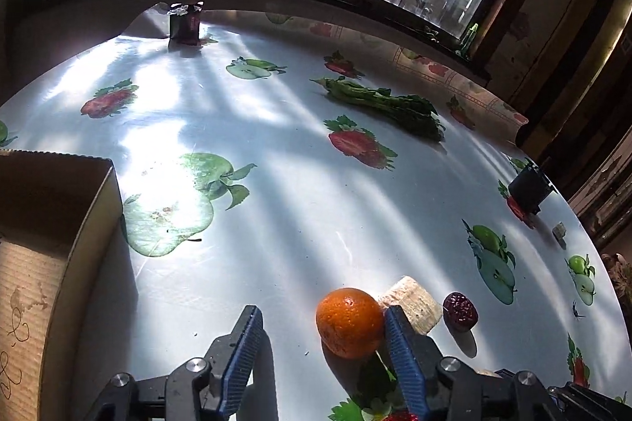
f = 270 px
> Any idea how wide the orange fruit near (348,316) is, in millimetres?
30 millimetres
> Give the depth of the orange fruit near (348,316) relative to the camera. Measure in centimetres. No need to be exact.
11 centimetres
